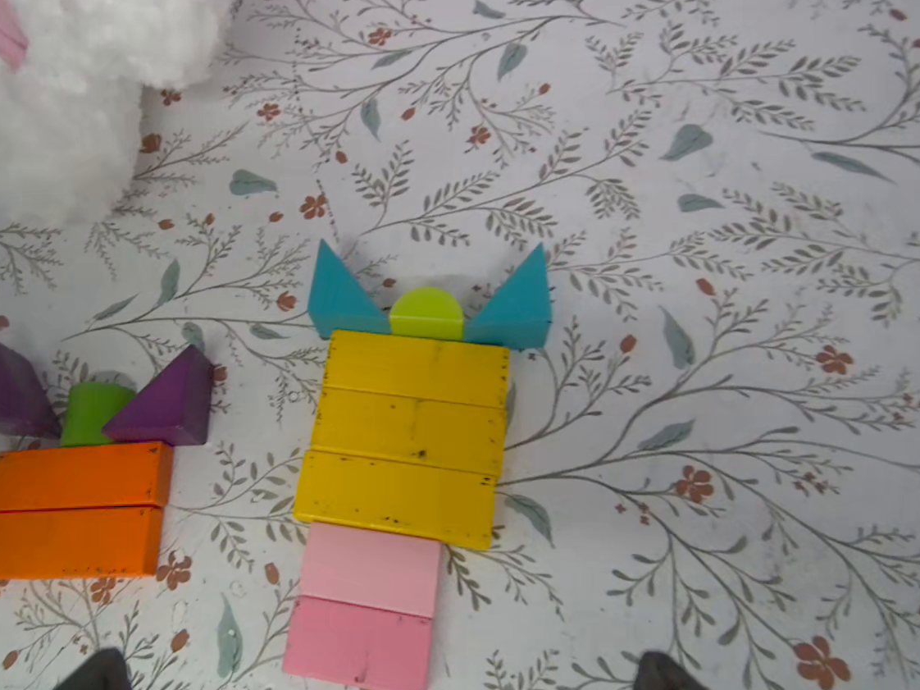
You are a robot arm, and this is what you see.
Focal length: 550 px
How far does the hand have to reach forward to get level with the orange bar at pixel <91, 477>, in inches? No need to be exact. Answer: Looks like 6 inches.
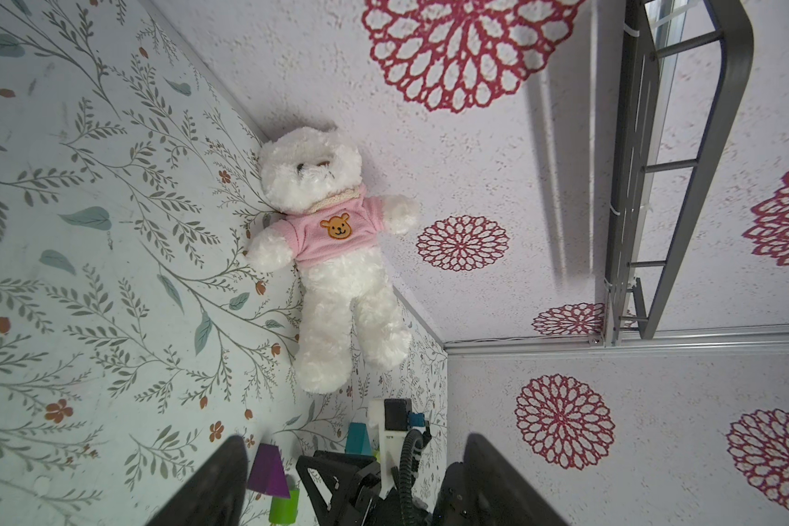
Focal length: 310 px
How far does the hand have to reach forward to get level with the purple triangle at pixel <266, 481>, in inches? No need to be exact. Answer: Looks like 5 inches.
